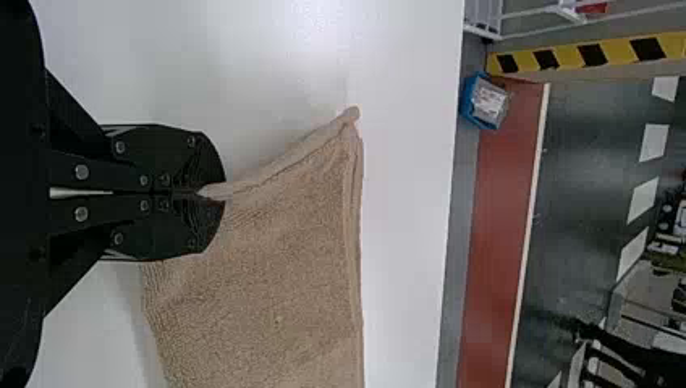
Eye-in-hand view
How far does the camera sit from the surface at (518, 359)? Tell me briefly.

Relative to the camera, the surface at (518, 359) sits at a depth of 311.0 centimeters.

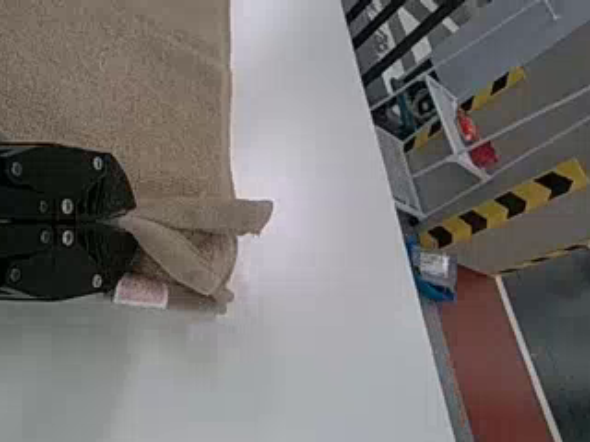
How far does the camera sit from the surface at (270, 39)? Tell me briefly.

Relative to the camera, the surface at (270, 39) sits at a depth of 45.5 centimeters.

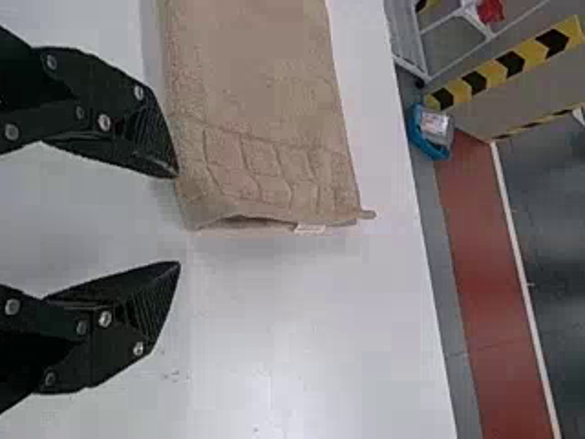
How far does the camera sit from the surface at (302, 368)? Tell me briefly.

Relative to the camera, the surface at (302, 368) sits at a depth of 27.8 centimeters.

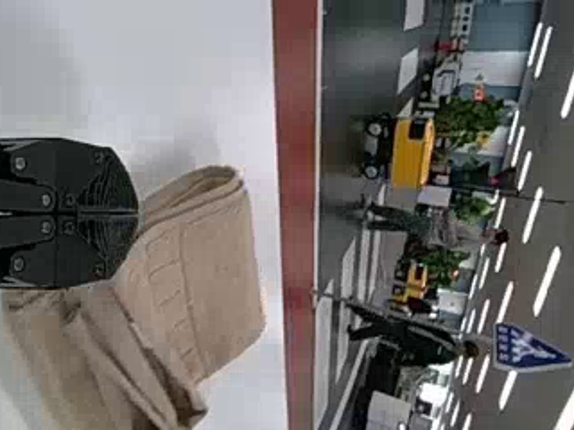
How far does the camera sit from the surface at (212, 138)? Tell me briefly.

Relative to the camera, the surface at (212, 138) sits at a depth of 37.9 centimeters.

